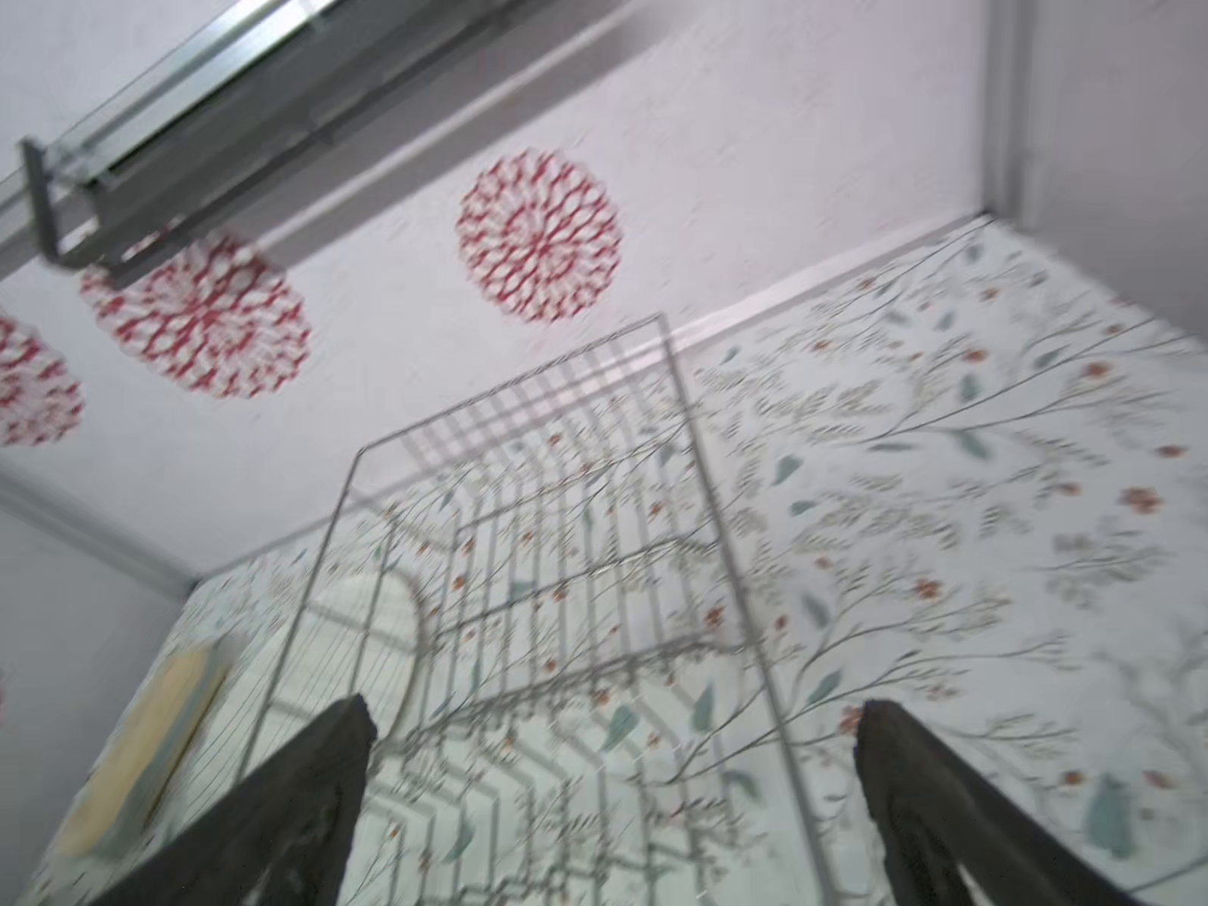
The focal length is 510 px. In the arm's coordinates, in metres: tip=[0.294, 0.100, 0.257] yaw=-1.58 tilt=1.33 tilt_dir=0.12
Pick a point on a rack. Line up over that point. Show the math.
Rack: at (525, 550)
Where the gripper would land: below the picture
Error right in the picture ≈ -0.217 m
Error up in the picture ≈ 0.265 m
Picture right, in the arm's axes = (cos(yaw), sin(yaw)) = (cos(-1.58), sin(-1.58)) = (-0.009, -1.000)
Picture up, in the arm's axes = (-sin(yaw), cos(yaw)) = (1.000, -0.009)
Move = error right × picture right + error up × picture up = -0.217 × (-0.009, -1.000) + 0.265 × (1.000, -0.009) = (0.267, 0.215) m
New position = tip + move = (0.294, 0.100) + (0.267, 0.215) = (0.561, 0.315) m
Length of the move = √(0.267² + 0.215²) = 0.343 m
Lined up before moving (within 0.02 m)? 0.343 ≥ 0.02, so no
